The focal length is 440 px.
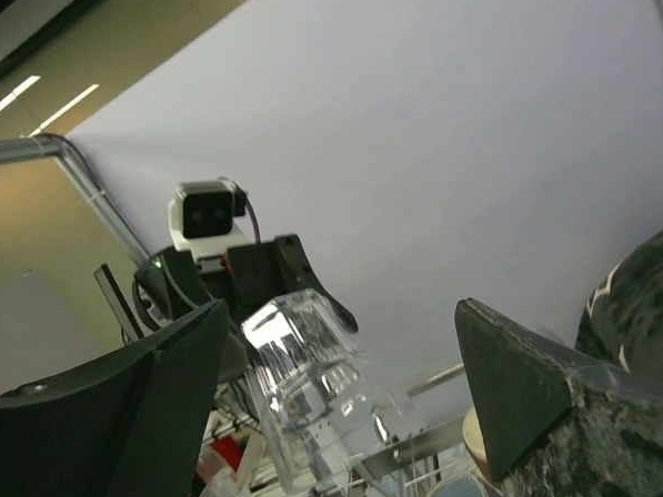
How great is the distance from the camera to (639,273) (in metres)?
0.656

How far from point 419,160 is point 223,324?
0.710 m

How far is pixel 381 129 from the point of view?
787 mm

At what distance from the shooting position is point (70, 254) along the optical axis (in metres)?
2.539

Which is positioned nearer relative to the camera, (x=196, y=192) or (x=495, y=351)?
(x=495, y=351)

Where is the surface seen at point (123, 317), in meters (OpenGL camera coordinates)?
(-0.361, -0.121, -0.764)

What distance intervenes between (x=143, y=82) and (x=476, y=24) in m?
0.602

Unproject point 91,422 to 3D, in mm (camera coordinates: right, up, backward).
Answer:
(-38, -27, -69)

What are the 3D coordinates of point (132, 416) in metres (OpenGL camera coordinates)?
(-0.037, -0.031, -0.082)

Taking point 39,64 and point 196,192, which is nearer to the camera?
point 196,192

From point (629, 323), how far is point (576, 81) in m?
0.411

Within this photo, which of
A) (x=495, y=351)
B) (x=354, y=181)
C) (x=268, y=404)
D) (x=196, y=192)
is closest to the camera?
(x=495, y=351)

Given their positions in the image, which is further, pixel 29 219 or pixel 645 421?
pixel 29 219

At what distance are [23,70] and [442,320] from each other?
2.594 meters

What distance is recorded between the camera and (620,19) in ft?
2.260

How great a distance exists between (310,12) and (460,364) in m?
0.629

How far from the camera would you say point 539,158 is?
77.2 cm

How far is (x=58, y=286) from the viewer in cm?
260.5

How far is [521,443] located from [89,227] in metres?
2.778

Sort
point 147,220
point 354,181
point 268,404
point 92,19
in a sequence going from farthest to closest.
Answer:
point 92,19 → point 147,220 → point 354,181 → point 268,404

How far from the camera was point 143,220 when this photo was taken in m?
0.894

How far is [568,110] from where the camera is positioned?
2.432ft

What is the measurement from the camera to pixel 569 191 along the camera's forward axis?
0.785 m
